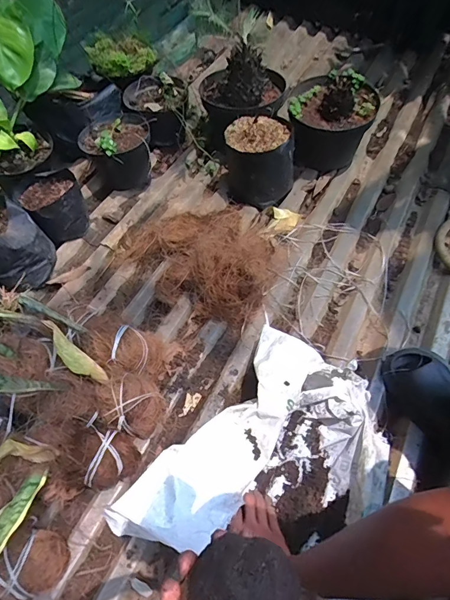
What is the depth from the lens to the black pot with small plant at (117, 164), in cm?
99.8
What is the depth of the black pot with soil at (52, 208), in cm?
91.6
